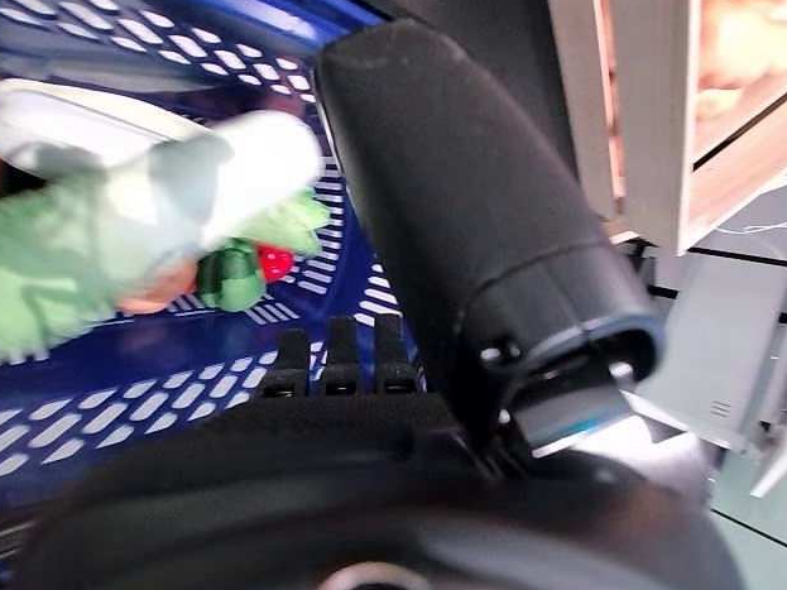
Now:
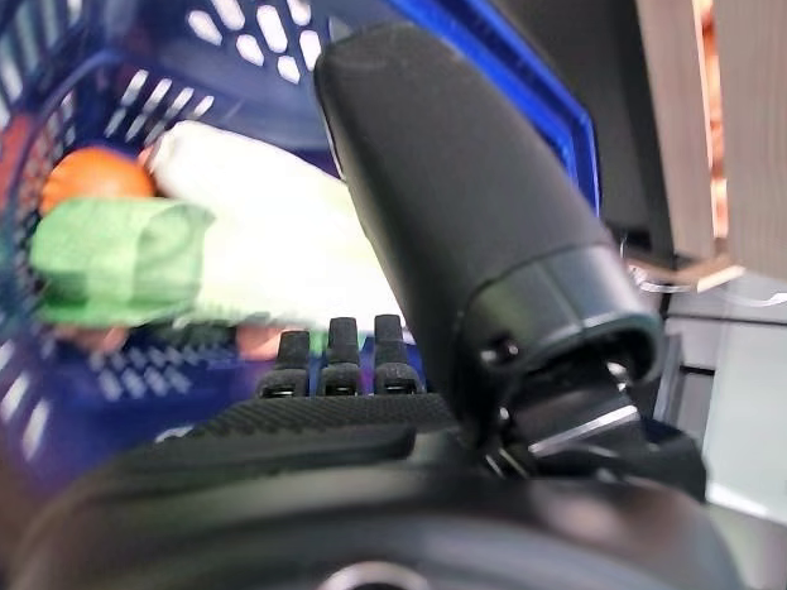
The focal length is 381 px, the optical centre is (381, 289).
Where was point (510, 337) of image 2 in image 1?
on the gripper
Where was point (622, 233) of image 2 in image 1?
hidden
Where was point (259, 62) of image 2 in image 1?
[35, 26]
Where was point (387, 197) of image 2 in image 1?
on the gripper
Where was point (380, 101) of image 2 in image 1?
on the gripper
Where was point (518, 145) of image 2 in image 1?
on the gripper
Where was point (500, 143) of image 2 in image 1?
on the gripper
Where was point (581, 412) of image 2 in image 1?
on the gripper
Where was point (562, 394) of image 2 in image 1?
on the gripper
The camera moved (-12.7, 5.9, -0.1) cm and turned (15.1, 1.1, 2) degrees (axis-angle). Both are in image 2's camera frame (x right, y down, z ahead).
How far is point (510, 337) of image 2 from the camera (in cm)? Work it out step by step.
Match in image 1: it moves with the camera, so can't triangulate
Depth by eye ≈ 5.1 cm
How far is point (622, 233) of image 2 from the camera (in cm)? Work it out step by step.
Match in image 1: hidden, so can't triangulate
Depth by eye ≈ 49.4 cm
